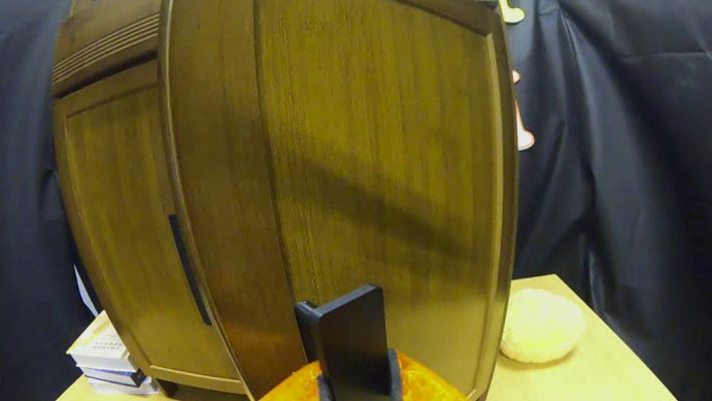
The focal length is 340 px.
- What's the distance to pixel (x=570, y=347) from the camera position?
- 11.7 cm or so.
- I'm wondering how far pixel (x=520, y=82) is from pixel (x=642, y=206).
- Somewhere around 16.0 cm.
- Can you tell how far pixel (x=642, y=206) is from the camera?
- The depth is 19.0 cm.
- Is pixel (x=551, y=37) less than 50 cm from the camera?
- yes
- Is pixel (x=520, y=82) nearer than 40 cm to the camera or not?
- yes
